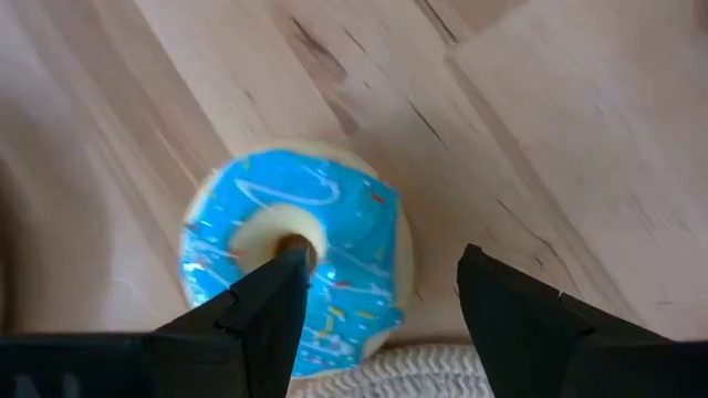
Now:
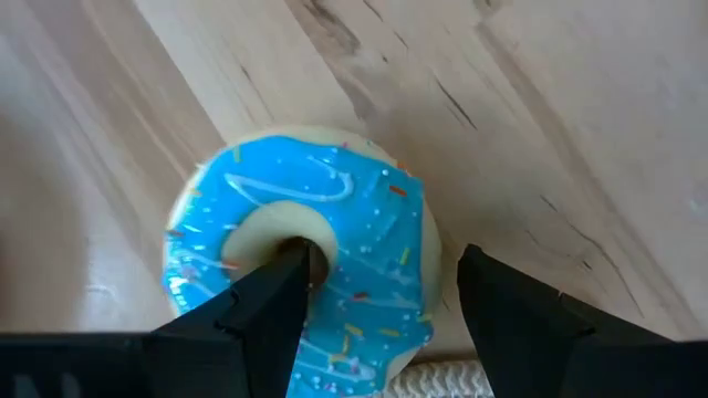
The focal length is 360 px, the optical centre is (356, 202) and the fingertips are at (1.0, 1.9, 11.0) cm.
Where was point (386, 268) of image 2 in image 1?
[365, 262]
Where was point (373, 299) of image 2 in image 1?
[353, 287]
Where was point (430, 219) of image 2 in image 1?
[404, 222]
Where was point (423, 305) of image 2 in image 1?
[395, 294]
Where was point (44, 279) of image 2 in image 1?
[71, 273]
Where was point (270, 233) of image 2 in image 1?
[271, 230]
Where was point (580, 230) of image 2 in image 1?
[533, 231]
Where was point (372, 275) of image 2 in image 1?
[353, 267]
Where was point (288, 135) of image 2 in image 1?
[287, 149]
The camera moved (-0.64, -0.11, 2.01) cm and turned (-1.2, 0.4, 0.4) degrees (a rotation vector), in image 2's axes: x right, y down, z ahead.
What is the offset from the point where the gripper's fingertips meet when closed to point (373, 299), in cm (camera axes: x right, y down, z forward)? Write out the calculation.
In image 1: (353, 287)
Lens distortion: small
Without the rotation = (353, 287) rotated by (1.2, -0.4, -0.4) degrees = (351, 279)
Parallax in x = 351 - 373 = -22 px
Pixels from centre = 351 - 356 = -5 px
Depth = (focal length * move right - pixels from centre * move ahead) / parallax = (360 * (-0.64) - (-5) * 2.01) / (-22) = (-230.4 - (-10.05)) / (-22) = -220.35 / (-22) = 10.0 cm
Right of the camera = (x - centre x) * depth / focal length = (373 - 356) * 10.0 / 360 = 0.5 cm
Down from the camera = (y - centre y) * depth / focal length = (299 - 202) * 10.0 / 360 = 2.7 cm
From the fingertips = (right, down, depth) - fingertips = (0.5, 2.7, 10.0) - (1.0, 1.9, 11.0) = (-0.5, 0.8, -1.0) cm
Between the fingers? yes
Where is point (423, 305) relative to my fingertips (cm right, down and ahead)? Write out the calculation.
In image 1: (395, 294)
Lens distortion: small
Without the rotation = (395, 294) rotated by (1.2, -0.4, -0.4) degrees = (393, 286)
Parallax in x = 393 - 423 = -30 px
Pixels from centre = 393 - 356 = 37 px
Depth = (focal length * move right - pixels from centre * move ahead) / parallax = (360 * (-0.64) - 37 * 2.01) / (-30) = (-230.4 - 74.37) / (-30) = -304.77 / (-30) = 10.2 cm
Right of the camera = (x - centre x) * depth / focal length = (423 - 356) * 10.2 / 360 = 1.9 cm
Down from the camera = (y - centre y) * depth / focal length = (305 - 202) * 10.2 / 360 = 2.9 cm
From the fingertips = (right, down, depth) - fingertips = (1.9, 2.9, 10.2) - (1.0, 1.9, 11.0) = (0.9, 1.0, -0.8) cm
Between the fingers? yes
